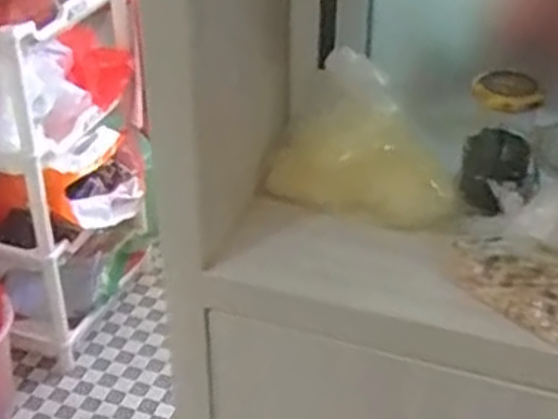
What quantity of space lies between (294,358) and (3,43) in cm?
98.2

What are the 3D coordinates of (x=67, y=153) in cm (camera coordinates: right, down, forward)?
(-39.9, -10.5, 167.4)

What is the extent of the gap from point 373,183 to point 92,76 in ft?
3.823

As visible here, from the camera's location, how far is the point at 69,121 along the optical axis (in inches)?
68.02

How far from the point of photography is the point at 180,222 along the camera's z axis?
69.9 centimetres

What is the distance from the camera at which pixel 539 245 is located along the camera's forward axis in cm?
66.3

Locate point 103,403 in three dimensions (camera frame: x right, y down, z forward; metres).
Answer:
(-0.351, 0.387, 1.771)

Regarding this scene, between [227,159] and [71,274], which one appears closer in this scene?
[227,159]

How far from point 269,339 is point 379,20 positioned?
345 millimetres

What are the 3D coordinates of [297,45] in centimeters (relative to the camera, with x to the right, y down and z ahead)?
(1.7, -15.0, 82.1)

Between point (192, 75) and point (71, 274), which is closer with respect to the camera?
point (192, 75)

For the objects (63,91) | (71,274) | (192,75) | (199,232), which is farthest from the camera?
(71,274)

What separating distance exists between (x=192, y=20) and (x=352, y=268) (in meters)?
0.249

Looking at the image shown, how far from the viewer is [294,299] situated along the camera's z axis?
71.1 cm

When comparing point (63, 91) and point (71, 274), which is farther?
point (71, 274)

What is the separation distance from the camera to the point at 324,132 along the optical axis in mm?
763

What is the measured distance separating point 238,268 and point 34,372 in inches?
49.10

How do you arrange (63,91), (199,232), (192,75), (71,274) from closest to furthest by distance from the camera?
1. (192,75)
2. (199,232)
3. (63,91)
4. (71,274)

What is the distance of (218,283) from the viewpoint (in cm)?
72.2

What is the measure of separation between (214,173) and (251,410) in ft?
0.749

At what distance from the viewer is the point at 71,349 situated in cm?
186.9

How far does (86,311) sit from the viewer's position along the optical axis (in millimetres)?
1875

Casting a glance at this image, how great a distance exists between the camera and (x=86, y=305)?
1887 millimetres
